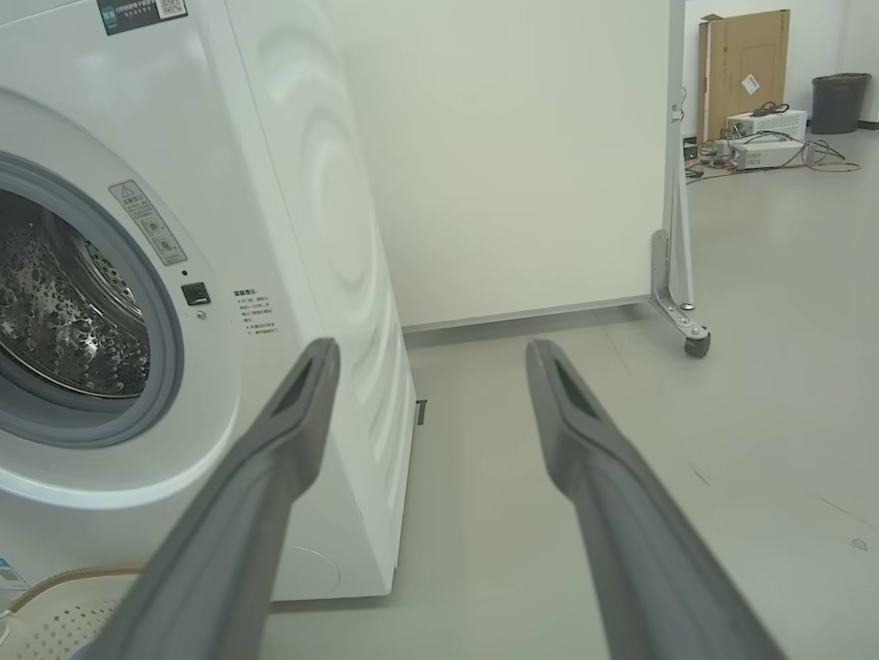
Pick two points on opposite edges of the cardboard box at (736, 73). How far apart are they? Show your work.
Actual size ≈ 43.9 cm
Endpoints: (698, 73), (785, 75)
Size in pixels = sqrt((785 - 698)^2 + (75 - 73)^2) = 87 px
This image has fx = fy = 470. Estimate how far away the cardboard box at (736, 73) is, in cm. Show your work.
Depth = focal length * actual size / size in pixels = 470 * 43.9 / 87 = 237.2 cm
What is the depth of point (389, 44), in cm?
87.0
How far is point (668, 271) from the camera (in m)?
1.044
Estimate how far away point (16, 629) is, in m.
0.543
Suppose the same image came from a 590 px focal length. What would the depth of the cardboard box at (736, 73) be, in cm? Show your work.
Depth = focal length * actual size / size in pixels = 590 * 43.9 / 87 = 297.7 cm
